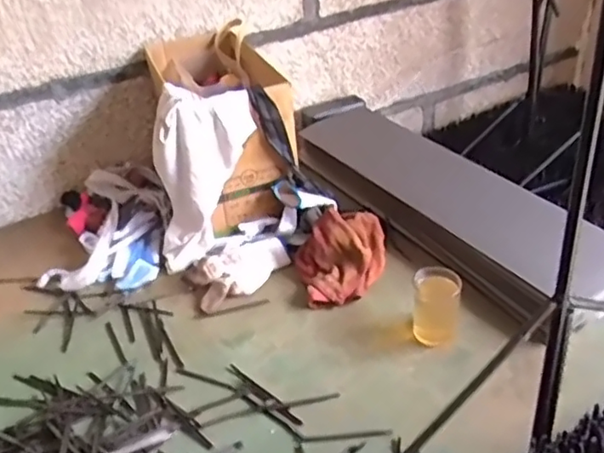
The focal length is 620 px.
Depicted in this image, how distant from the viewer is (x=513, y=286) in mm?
789

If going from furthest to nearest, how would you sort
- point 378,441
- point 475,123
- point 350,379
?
point 475,123 > point 350,379 > point 378,441

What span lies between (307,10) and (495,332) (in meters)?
0.789

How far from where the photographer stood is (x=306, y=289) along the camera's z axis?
0.858m

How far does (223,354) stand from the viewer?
79.5 centimetres

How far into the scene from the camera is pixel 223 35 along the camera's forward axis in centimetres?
115.2

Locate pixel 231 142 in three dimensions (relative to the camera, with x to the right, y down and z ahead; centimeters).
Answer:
(-10.1, -12.1, 89.4)

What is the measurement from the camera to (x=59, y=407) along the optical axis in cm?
72.7

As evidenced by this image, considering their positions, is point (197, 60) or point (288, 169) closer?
point (288, 169)

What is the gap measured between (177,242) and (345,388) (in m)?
0.386

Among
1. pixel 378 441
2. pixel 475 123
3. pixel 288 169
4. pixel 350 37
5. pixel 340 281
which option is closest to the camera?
pixel 378 441

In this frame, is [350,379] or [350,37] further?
[350,37]

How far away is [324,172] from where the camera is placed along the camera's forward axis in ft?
3.738

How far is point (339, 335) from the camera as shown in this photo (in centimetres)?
79.5

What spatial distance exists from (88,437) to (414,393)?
37.1cm

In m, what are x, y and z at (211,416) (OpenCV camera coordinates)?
(-0.104, 0.217, 0.708)

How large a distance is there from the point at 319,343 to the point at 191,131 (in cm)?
34.4

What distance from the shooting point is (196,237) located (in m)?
0.947

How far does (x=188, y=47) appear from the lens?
1120mm

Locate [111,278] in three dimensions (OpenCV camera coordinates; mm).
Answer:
(-287, 79, 934)

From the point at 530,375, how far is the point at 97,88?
0.842 meters

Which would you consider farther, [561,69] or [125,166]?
[561,69]

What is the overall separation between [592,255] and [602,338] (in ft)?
0.394
